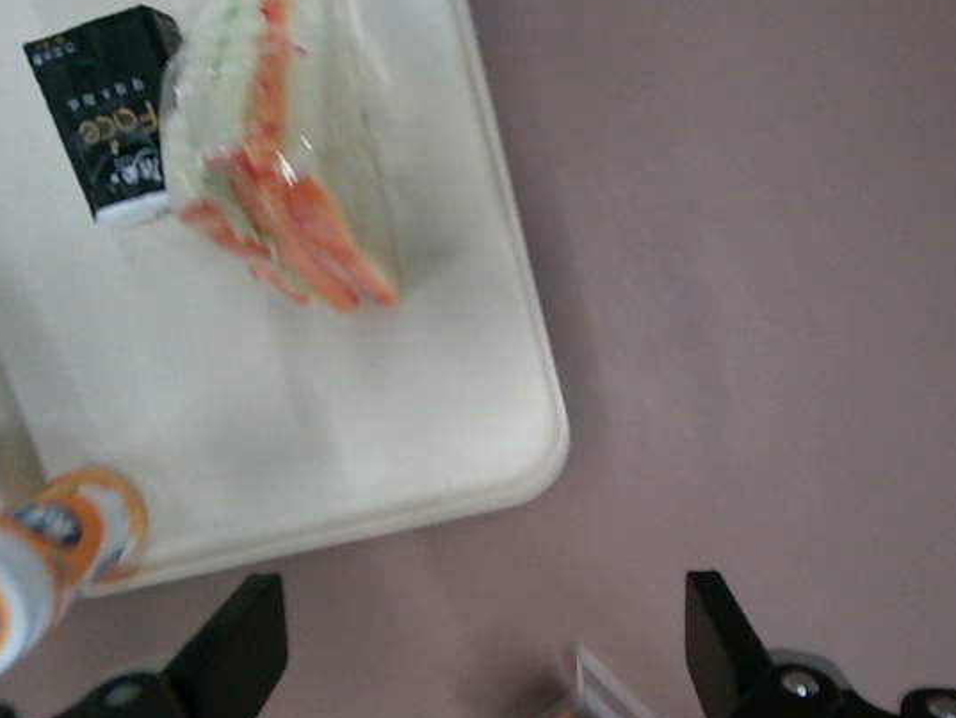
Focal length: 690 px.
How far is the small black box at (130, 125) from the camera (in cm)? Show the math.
True span ≈ 7.6 cm
Endpoints: (94, 20), (160, 212)
Span in the image = √((160 − 94)² + (212 − 20)²) = 203 px
Depth = focal length × true span / span in the image = 690 × 7.6 / 203 = 25.8 cm
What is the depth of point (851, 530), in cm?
32.8
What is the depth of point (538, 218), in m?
0.303
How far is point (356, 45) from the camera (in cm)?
28.8
